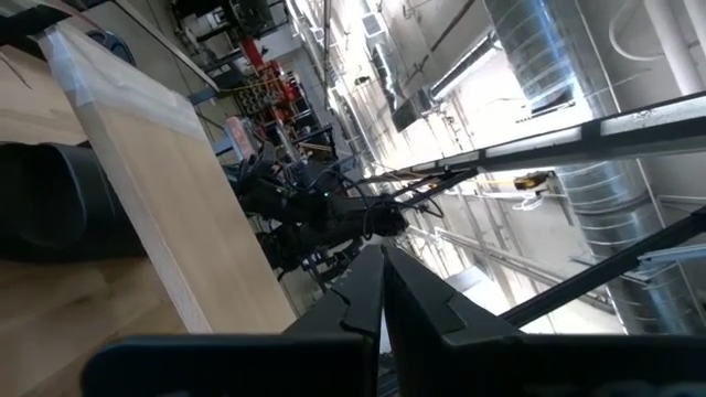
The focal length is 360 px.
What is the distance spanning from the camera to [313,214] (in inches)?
24.49

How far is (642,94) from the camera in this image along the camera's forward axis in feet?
7.649

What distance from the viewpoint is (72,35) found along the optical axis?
0.135m

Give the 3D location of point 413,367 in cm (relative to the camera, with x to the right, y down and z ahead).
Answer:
(1.2, 3.4, 7.3)

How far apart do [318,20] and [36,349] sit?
6065 millimetres

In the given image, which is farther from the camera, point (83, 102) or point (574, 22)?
point (574, 22)

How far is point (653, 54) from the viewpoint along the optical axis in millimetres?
2191

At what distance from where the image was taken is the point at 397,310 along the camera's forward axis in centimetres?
8.4

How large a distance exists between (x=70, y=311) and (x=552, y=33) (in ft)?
10.033

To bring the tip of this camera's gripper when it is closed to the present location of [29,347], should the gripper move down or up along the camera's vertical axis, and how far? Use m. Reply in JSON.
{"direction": "down", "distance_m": 0.086}

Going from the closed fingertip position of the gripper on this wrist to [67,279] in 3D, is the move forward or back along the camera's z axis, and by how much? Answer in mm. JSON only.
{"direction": "forward", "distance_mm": 206}

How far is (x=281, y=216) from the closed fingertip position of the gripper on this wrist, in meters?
0.518

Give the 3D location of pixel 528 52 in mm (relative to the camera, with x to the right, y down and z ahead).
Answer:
(1299, -1115, 2653)

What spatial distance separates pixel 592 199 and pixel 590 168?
0.252 metres

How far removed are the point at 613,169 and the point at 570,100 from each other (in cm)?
58.9

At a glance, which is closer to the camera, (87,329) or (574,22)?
(87,329)

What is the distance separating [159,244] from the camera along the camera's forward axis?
150 mm

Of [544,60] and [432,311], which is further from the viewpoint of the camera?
[544,60]

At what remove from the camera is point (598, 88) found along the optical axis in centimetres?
248.3

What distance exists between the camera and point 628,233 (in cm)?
263.7

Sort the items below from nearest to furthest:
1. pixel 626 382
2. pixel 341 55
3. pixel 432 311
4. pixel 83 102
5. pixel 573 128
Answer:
pixel 626 382 → pixel 432 311 → pixel 83 102 → pixel 573 128 → pixel 341 55

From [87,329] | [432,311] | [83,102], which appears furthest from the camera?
[87,329]

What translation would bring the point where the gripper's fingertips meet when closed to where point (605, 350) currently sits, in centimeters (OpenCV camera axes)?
(1.5, -0.4, -7.4)

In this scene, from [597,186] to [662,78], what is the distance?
0.810 m

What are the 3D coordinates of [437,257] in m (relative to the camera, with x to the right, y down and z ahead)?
(1.402, 0.963, 6.112)

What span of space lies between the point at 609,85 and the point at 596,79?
10.0 centimetres

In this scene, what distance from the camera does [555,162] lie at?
2.294 m
